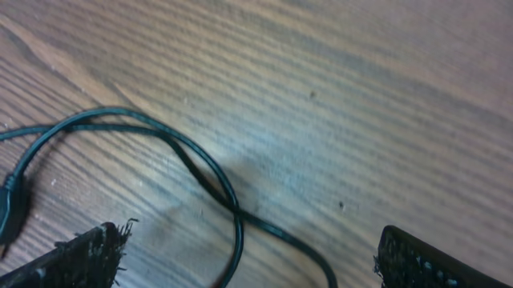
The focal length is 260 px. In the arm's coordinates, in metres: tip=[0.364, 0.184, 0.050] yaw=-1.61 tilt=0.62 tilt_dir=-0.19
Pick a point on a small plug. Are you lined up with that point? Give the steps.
Small plug: at (14, 195)
Going straight down, the gripper lands at: (243, 220)
Gap right in the picture: about -0.121 m
Gap up in the picture: about 0.013 m
Picture right, in the arm's axes = (cos(yaw), sin(yaw)) = (cos(-1.61), sin(-1.61)) = (-0.039, -0.999)
Picture up, in the arm's axes = (-sin(yaw), cos(yaw)) = (0.999, -0.039)
Move = gap right * picture right + gap up * picture up = -0.121 * (-0.039, -0.999) + 0.013 * (0.999, -0.039) = (0.018, 0.120) m
Goal = tip + move = (0.364, 0.184) + (0.018, 0.120) = (0.382, 0.304) m
Distance to move = sqrt(0.018^2 + 0.120^2) = 0.121 m
Lined up (within 0.02 m)? 0.121 >= 0.02, so no
